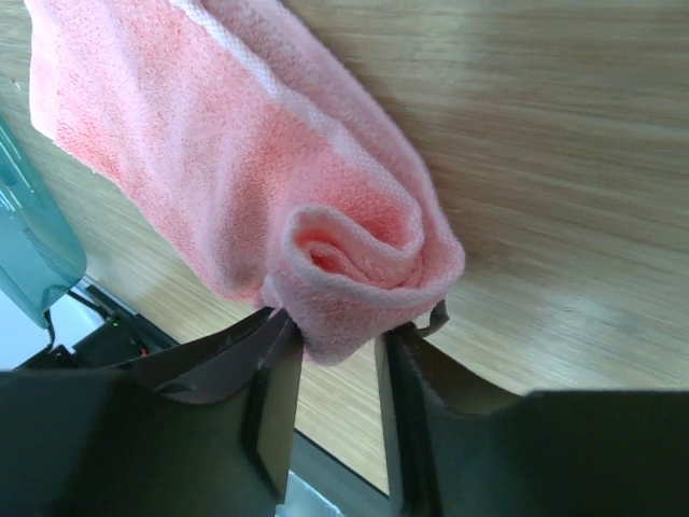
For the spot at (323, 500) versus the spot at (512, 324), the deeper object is the spot at (323, 500).
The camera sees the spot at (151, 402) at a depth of 33 millimetres.
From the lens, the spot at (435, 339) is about 160 millimetres away.
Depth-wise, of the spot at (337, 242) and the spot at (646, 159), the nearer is the spot at (646, 159).
